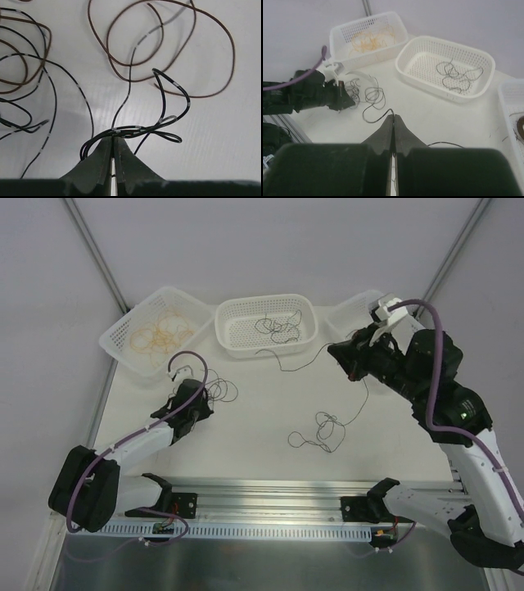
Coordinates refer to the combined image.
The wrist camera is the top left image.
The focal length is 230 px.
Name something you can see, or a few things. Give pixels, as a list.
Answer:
- black wire [128, 129]

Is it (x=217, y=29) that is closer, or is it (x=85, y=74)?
(x=85, y=74)

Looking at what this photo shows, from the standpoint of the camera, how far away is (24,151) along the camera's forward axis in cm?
16.8

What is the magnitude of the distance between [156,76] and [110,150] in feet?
0.36

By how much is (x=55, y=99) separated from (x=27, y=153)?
0.05 meters

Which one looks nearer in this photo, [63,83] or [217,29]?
[63,83]

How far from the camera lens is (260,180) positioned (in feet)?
0.82

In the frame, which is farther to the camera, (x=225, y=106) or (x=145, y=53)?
(x=225, y=106)

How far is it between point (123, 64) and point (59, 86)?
5.6 centimetres

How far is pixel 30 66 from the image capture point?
16.8 cm

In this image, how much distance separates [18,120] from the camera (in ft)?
0.54

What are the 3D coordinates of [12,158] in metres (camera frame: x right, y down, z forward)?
(-0.090, 0.046, 0.164)

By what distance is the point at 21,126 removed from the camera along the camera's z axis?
16.6 centimetres

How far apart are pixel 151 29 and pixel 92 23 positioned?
0.05m

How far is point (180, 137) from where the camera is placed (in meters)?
0.21

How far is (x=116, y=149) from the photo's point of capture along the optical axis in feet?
0.36

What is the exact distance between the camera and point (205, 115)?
8.79 inches

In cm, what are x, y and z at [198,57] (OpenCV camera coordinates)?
(6.3, -3.7, 21.9)
